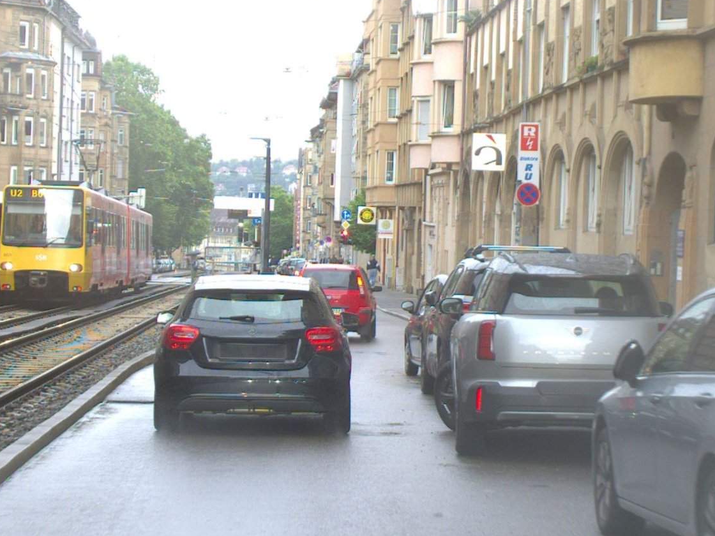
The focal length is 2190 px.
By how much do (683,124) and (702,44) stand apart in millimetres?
3280

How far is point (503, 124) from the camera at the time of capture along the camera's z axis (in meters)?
67.5

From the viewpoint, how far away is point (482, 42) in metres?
75.0

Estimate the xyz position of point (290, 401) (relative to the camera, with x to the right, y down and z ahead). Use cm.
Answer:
(-57, 113, 1855)

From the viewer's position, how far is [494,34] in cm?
7117

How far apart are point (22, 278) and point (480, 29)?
2066cm

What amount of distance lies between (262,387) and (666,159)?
2015cm

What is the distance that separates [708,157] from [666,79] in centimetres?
136

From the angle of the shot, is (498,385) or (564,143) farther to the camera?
(564,143)

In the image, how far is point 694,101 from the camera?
3452cm

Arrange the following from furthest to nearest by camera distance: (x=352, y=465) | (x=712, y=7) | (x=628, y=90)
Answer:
(x=628, y=90) > (x=712, y=7) > (x=352, y=465)

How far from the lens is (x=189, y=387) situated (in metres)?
18.6

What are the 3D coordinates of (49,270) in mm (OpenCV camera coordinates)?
(-8700, 66, 61588)

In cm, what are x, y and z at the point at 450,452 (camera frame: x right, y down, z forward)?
(76, 149, 1781)

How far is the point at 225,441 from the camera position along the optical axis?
18.7 m

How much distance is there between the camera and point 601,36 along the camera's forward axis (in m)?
46.0

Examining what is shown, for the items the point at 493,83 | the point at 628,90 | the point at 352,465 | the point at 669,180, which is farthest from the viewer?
the point at 493,83

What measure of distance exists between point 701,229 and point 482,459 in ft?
56.3

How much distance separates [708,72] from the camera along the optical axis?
109 feet

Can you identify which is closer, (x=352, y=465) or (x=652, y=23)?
(x=352, y=465)

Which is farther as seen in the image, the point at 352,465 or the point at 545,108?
the point at 545,108

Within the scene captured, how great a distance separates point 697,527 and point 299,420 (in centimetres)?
864

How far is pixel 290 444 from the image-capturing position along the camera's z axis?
18.5 m
